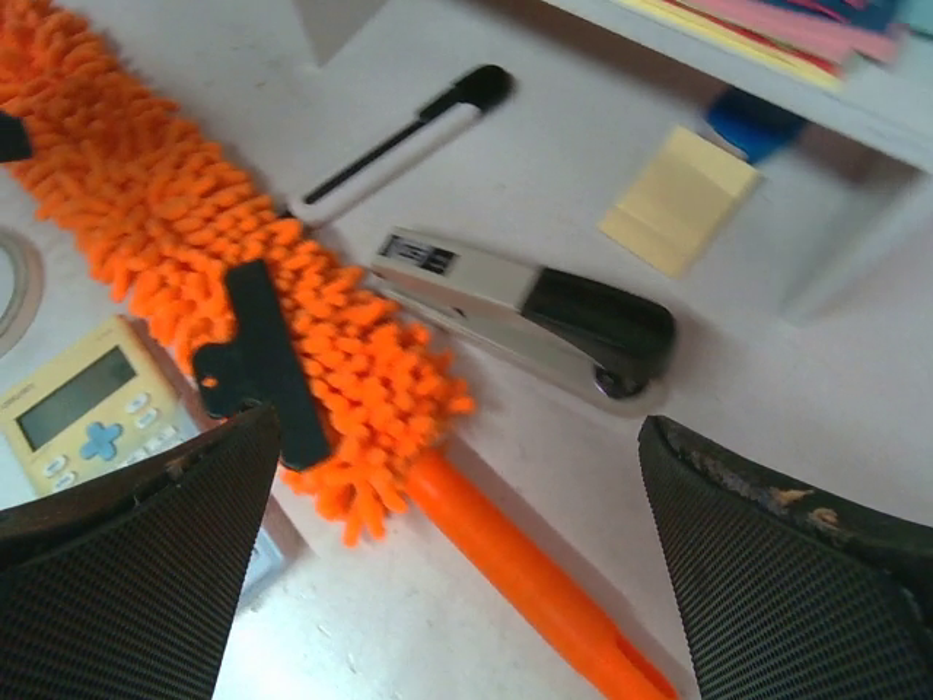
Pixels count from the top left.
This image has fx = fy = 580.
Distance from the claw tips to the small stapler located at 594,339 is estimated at 9.9 cm.
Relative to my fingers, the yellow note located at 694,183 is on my right.
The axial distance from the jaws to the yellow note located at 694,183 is 18.8 cm.
